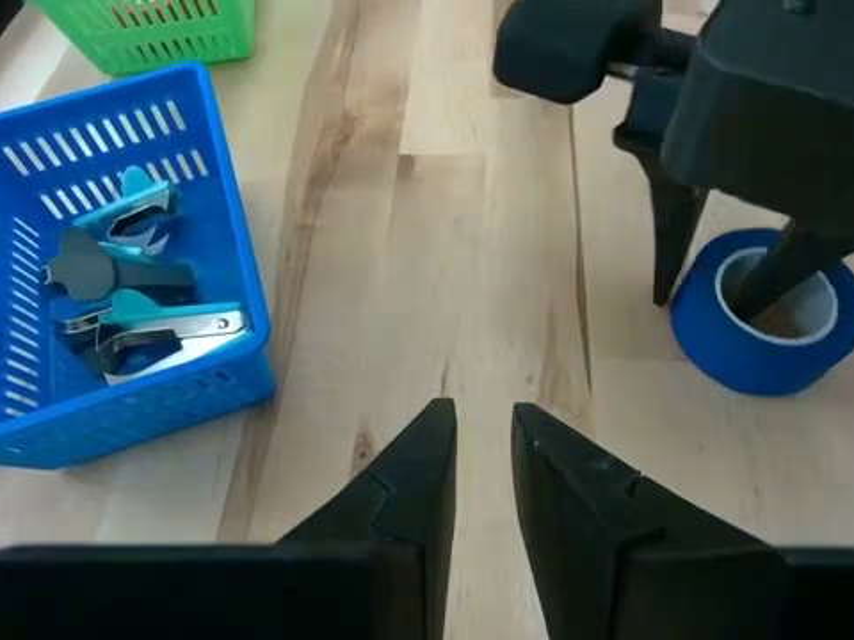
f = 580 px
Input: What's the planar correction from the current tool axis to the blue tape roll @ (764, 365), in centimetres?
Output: 10.5 cm right and 2.5 cm down
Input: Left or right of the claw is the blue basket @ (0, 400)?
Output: left
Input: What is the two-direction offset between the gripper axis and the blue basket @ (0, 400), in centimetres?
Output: 16.5 cm left and 4.0 cm down
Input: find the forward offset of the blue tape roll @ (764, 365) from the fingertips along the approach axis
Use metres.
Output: approx. 0.085 m
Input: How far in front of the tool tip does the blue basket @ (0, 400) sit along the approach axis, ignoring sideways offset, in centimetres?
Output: approx. 8.7 cm
